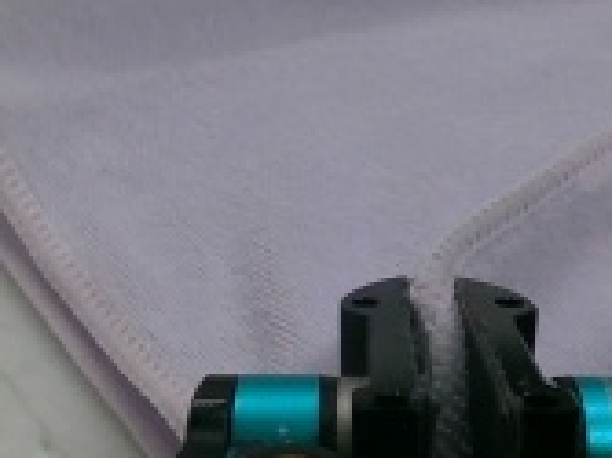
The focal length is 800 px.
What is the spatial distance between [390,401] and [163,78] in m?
0.138

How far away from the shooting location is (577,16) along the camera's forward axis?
9.91 inches

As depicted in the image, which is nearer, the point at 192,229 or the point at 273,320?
the point at 273,320

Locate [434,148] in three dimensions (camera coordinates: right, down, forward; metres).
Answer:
(0.032, -0.020, 0.201)

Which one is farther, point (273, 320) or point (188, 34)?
point (188, 34)

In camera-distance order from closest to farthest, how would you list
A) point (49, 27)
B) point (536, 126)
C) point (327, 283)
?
point (327, 283) → point (49, 27) → point (536, 126)

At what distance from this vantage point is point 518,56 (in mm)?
233

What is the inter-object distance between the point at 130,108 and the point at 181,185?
26mm

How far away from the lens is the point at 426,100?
214 mm

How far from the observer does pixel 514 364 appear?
8.5 centimetres

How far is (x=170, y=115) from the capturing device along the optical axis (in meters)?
0.193

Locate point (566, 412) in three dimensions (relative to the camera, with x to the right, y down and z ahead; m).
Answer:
(0.026, 0.018, 0.076)

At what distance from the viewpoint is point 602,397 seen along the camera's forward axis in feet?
0.265

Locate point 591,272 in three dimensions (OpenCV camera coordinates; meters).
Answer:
(0.059, 0.009, 0.161)

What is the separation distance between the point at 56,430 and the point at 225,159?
0.076 metres

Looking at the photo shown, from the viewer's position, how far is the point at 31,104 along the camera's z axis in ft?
0.591

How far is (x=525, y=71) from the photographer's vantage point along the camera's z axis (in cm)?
22.9

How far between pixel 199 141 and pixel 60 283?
60 mm

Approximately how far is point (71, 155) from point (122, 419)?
0.070m

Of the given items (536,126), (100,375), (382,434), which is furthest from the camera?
(536,126)

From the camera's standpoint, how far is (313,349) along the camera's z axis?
142 mm

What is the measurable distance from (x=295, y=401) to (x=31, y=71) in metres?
0.126

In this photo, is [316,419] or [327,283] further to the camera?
[327,283]
